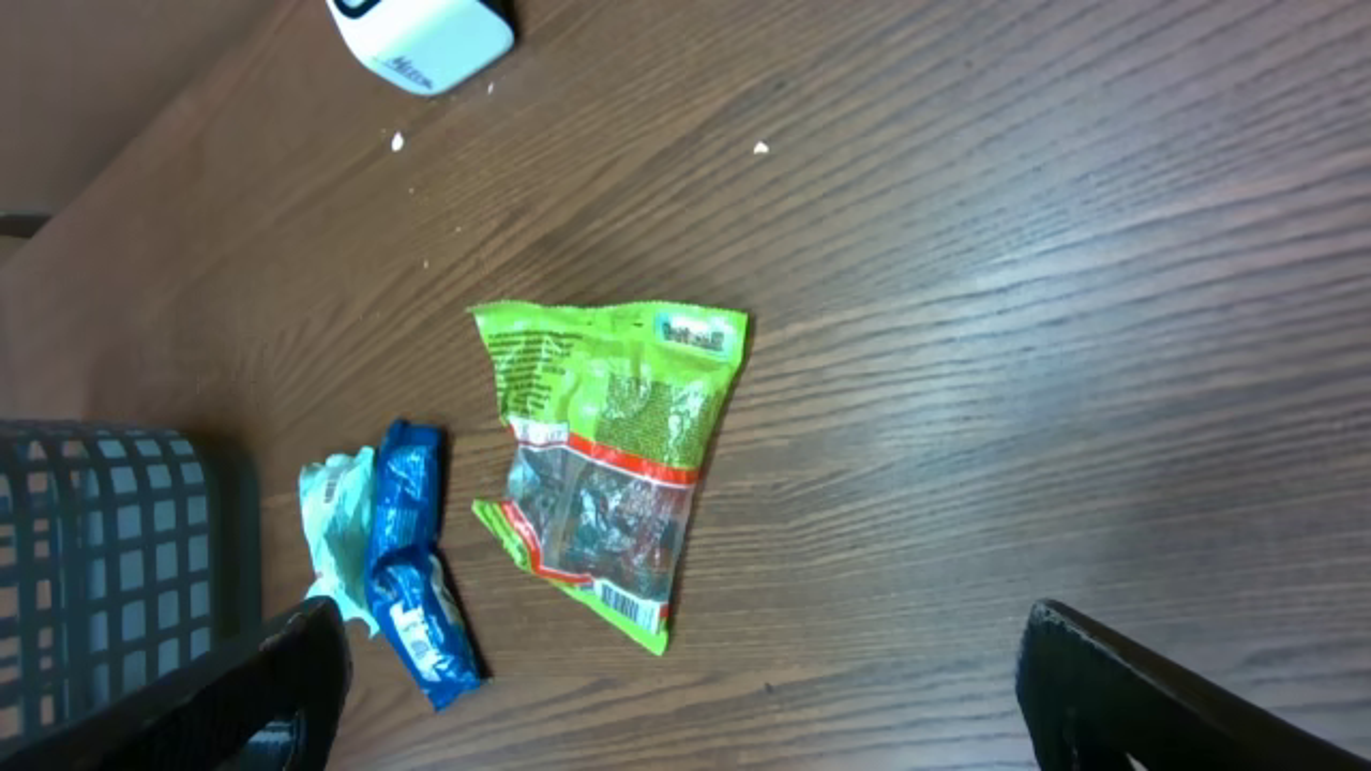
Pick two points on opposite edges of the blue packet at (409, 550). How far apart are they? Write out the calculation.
Real size ~ 19.3 cm
Edge pixels: (390, 426), (435, 709)
Size in the image = sqrt((435 - 390)**2 + (709 - 426)**2) = 287 px
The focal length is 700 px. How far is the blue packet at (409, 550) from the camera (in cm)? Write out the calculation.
Distance from the camera = focal length * real size / size in the image = 700 * 19.3 / 287 = 47.1 cm
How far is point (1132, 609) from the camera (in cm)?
26.9
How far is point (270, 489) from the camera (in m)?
0.574
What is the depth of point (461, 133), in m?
0.447
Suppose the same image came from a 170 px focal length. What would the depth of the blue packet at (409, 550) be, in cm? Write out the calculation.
Distance from the camera = focal length * real size / size in the image = 170 * 19.3 / 287 = 11.4 cm
